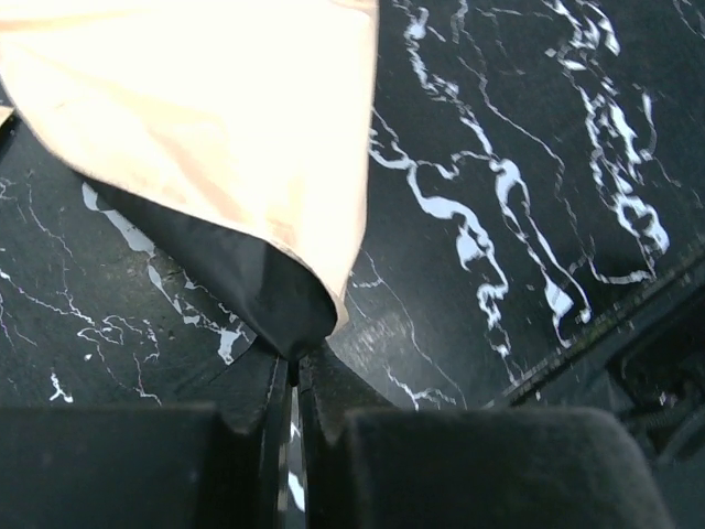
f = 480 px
Input: What's the distance from my viewpoint to pixel column 111, row 259?
Output: 22.1 cm.
Input: What's the camera depth reading for pixel column 627, row 95?
Output: 31.5 cm.
Input: Relative to the camera, is pixel column 7, row 220 nearer than pixel column 505, row 206? Reply YES or NO.
Output: YES.
Input: I need the depth offset of pixel column 144, row 365 relative to pixel column 389, row 492, please.
Output: 19.0 cm.
Input: Compute the depth of pixel column 668, row 108 in camera coordinates.
Output: 32.2 cm.
